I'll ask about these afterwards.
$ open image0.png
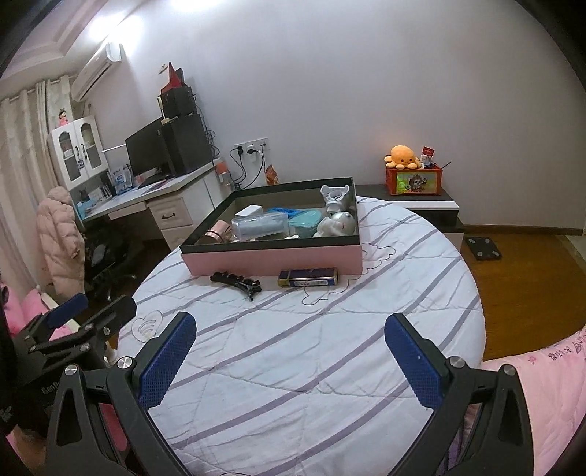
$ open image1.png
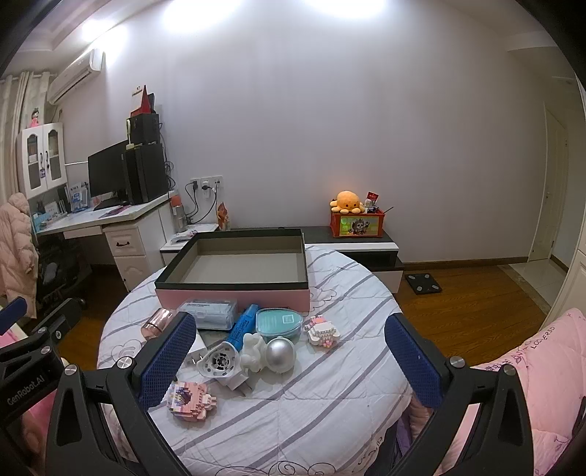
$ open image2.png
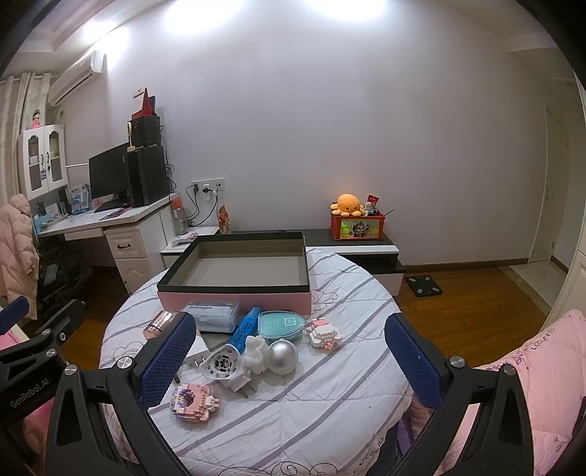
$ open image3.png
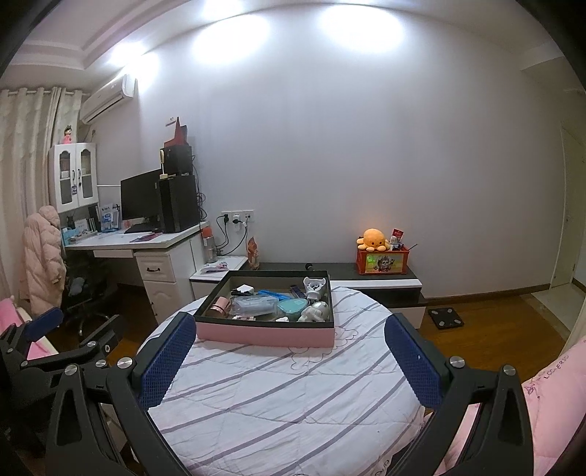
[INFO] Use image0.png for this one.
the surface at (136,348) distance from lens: 243 mm
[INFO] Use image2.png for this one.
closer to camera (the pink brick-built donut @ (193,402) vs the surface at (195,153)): The pink brick-built donut @ (193,402)
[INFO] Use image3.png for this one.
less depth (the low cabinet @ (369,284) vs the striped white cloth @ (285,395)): The striped white cloth
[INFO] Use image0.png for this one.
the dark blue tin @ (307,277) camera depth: 292 mm
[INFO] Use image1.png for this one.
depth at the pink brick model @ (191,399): 202 mm
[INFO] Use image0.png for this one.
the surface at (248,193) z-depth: 514 mm
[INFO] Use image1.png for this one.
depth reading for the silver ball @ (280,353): 260 mm
